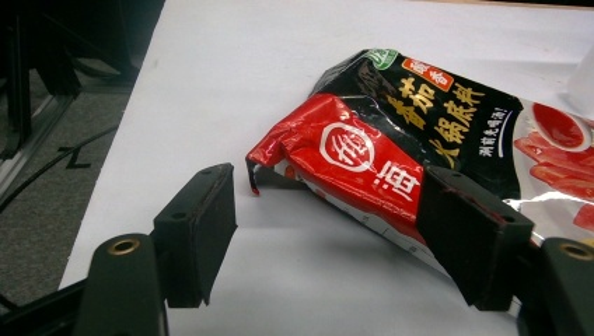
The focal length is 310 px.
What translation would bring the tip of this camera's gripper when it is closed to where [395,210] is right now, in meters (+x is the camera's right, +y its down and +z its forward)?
(0.029, 0.009, 0.006)

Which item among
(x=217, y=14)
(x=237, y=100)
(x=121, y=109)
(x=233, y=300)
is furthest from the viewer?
(x=121, y=109)

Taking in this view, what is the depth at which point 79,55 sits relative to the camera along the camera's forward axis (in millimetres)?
1124

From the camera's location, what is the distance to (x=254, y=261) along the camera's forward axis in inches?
4.86

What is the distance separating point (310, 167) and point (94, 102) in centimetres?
127.2

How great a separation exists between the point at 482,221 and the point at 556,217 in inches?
3.25

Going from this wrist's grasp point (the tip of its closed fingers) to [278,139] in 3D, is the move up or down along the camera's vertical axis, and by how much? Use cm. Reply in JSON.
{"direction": "up", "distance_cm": 1.9}

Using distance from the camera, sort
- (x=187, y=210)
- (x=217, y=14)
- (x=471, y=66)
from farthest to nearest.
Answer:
(x=217, y=14)
(x=471, y=66)
(x=187, y=210)

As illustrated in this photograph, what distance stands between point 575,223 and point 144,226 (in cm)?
17.4

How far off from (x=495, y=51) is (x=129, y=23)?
123.6 centimetres

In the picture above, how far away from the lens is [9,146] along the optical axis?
913mm

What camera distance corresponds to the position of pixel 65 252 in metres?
0.732

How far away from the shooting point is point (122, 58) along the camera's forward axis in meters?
1.154

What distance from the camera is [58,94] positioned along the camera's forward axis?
112.3 centimetres

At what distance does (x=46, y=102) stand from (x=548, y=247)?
1421mm

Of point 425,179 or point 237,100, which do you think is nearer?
point 425,179

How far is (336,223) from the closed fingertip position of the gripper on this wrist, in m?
0.033

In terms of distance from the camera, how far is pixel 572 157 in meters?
0.142

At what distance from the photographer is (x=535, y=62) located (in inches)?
11.26

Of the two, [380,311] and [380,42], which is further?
[380,42]

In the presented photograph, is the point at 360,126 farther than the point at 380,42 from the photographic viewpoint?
No

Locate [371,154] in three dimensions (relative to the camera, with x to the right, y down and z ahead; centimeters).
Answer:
(3.3, -0.6, 13.7)

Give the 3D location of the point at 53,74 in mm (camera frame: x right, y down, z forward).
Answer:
(-871, -336, 1079)

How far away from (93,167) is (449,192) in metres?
1.066

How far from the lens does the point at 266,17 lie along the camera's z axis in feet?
0.960

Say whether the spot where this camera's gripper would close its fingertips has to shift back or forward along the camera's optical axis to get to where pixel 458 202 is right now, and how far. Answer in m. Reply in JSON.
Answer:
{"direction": "back", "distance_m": 0.037}

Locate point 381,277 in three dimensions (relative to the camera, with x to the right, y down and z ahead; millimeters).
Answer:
(34, 45, 124)
